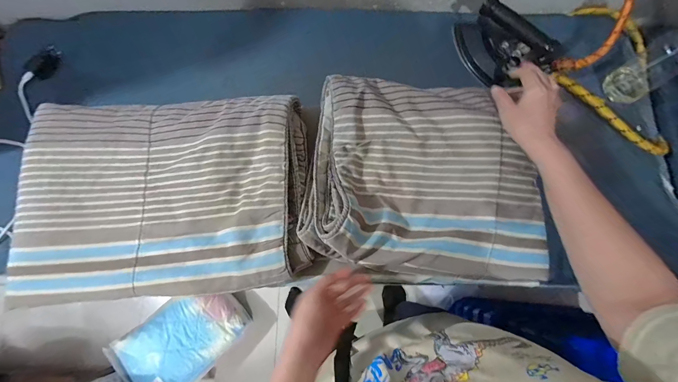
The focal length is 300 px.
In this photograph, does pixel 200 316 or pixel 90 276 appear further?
pixel 200 316

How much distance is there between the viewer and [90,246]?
0.496m

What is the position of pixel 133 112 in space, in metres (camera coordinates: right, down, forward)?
(-0.384, -0.147, 0.552)

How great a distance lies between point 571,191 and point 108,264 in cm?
69.6

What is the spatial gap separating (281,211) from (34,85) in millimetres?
713

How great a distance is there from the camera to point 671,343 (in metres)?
0.253

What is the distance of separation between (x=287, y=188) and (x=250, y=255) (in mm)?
122

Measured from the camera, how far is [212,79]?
0.715 metres

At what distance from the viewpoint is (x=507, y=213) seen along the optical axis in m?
0.487

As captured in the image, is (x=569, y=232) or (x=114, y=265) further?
(x=114, y=265)

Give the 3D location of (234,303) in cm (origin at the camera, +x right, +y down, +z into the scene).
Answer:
(-42.1, 45.5, 119.3)

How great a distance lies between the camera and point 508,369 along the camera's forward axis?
25.1cm

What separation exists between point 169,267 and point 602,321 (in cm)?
60.1

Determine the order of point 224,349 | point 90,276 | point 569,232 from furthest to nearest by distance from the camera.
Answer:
point 224,349 → point 90,276 → point 569,232

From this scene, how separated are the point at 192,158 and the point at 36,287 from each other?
0.320m

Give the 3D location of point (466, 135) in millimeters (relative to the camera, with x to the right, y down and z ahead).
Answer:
(216, -93, 498)

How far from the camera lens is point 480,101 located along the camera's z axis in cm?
52.0

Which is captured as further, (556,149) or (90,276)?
(90,276)

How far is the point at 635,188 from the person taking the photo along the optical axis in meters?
0.582

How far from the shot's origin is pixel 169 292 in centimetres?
48.1

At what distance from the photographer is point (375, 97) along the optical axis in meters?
0.508

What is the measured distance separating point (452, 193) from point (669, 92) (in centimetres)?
59.0

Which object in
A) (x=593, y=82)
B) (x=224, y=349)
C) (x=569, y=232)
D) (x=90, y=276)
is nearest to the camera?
(x=569, y=232)
